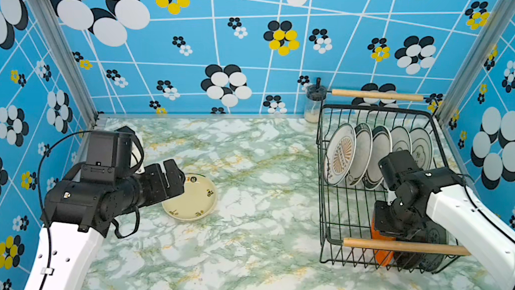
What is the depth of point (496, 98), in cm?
101.2
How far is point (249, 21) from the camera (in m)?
1.008
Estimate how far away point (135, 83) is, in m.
1.174
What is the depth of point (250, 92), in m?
1.204
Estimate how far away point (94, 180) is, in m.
0.525
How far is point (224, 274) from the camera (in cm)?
89.7
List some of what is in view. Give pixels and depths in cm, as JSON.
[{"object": "glass jar with black lid", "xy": [316, 92], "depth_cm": 115.3}]
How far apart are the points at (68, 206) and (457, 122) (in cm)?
120.1
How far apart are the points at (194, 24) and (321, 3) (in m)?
0.345
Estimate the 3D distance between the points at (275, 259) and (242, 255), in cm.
8.3
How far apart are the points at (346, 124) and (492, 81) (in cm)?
41.9
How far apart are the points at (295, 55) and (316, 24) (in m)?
0.106
